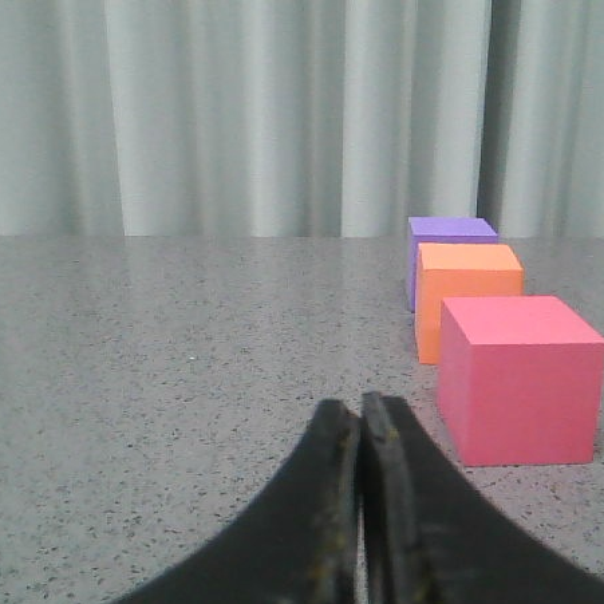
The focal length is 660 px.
- Nudging the purple cube at <425, 228> so it sits nearer the image's vertical centre line means moving it which way, right or left?
= left
- Which way, right or left, is the correct direction to pan the camera to centre the purple cube at <425, 228>?
= right
- Does the purple cube at <425, 228> fall short of being as far from the camera as the red-pink cube at <522, 360>?
= no
- Considering only the purple cube at <425, 228> and the red-pink cube at <522, 360>, is the purple cube at <425, 228> in the background or the foreground?
= the background
